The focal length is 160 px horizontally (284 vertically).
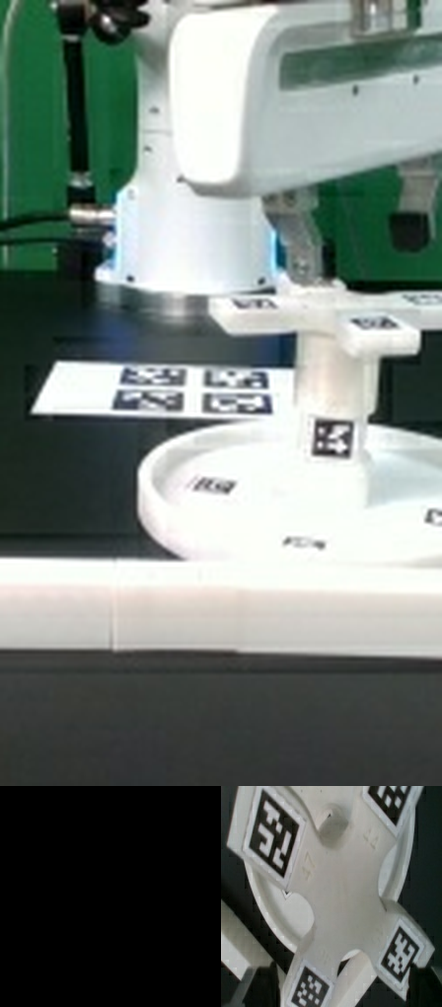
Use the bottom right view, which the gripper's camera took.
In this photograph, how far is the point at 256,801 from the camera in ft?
0.257

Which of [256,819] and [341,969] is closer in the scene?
[256,819]

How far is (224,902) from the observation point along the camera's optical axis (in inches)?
8.22

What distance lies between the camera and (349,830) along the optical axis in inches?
3.48

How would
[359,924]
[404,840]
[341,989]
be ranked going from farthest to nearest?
[341,989] → [404,840] → [359,924]

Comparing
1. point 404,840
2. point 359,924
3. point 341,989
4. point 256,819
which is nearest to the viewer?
point 256,819

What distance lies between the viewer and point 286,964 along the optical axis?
239 mm

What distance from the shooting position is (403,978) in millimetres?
113

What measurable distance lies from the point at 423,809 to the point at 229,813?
0.794 ft

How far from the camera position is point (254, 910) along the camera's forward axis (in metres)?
0.216

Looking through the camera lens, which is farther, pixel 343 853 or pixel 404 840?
pixel 404 840

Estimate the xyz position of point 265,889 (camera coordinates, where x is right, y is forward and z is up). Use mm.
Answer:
(-87, 203, 4)

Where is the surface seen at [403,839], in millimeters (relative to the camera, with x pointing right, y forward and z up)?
(91, 203, 40)

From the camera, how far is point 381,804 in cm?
8.3

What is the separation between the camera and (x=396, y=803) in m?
0.083

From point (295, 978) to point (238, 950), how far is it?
0.134m

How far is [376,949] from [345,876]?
0.037 meters

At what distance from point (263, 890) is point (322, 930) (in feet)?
0.435

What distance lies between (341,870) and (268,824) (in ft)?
0.135

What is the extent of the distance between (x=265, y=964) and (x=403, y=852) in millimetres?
207

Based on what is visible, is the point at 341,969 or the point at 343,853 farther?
the point at 341,969

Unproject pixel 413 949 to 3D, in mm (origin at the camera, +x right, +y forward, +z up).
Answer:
(56, 108, -21)

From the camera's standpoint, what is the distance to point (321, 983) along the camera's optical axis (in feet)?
0.357
